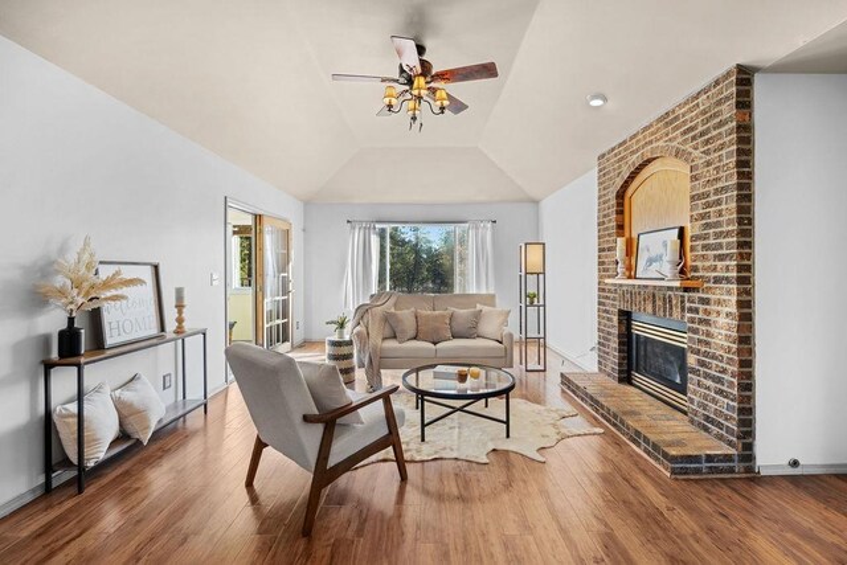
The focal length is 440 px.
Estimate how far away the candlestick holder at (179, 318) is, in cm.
352.6
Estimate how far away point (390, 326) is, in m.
4.887
